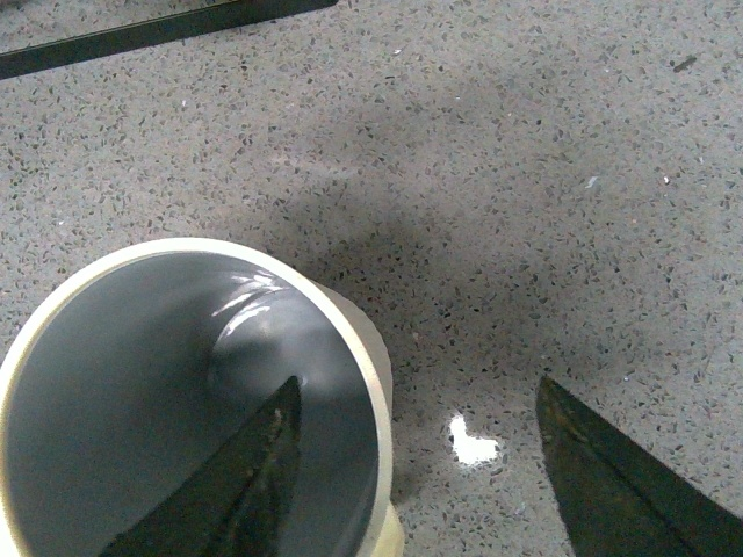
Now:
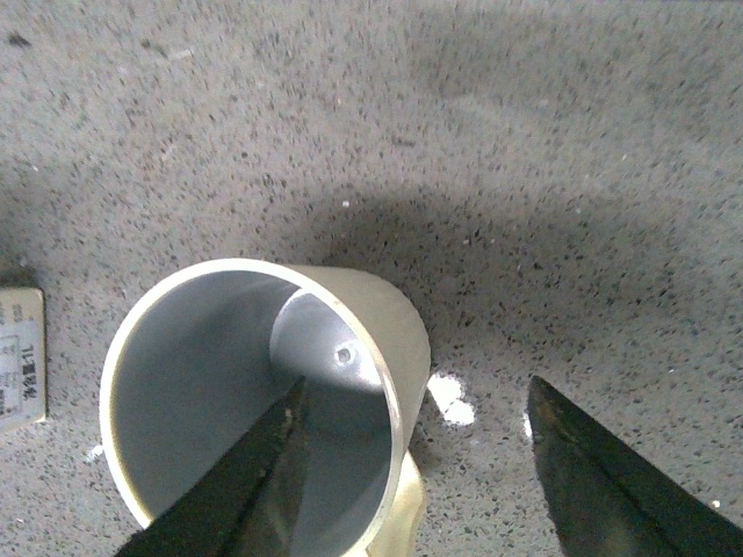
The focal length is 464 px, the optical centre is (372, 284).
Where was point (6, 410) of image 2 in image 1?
out of view
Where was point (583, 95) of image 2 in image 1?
[25, 161]
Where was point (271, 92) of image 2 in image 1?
out of view
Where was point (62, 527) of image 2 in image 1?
out of view
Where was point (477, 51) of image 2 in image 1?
out of view
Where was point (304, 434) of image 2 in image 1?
on the gripper
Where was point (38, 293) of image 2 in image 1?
out of view
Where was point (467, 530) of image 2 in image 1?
out of view
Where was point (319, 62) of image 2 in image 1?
out of view
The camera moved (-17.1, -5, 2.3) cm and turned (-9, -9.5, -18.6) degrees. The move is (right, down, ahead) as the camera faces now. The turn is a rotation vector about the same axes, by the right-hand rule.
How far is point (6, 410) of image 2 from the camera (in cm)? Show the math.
Match in image 1: out of view, so can't triangulate
Depth by eye ≈ 22.1 cm
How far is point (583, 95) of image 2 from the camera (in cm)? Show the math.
Match in image 1: (25, 161)
Lens distortion: small
Without the rotation = (25, 161) rotated by (9, 9.5, 18.6) degrees = (177, 4)
Disparity in x = 177 - 583 = -406 px
Pixels from centre = 177 - 372 = -195 px
Depth = (focal length · move right - pixels from centre · move ahead) / disparity = (464 · (-17.1) - (-195) · 2.3) / (-406) = (-7934.4 - (-448.5)) / (-406) = -7485.9 / (-406) = 18.4 cm
